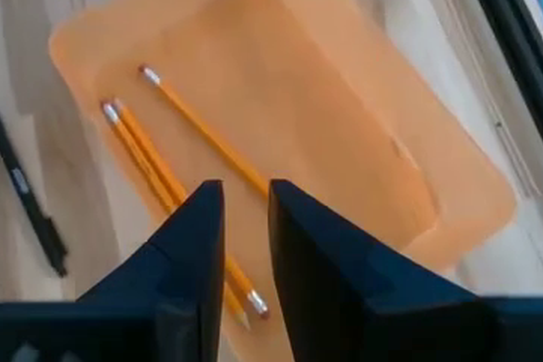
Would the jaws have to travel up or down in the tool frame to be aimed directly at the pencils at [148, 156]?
down
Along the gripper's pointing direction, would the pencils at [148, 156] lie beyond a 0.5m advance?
no
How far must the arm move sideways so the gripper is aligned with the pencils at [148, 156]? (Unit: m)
0.051 left
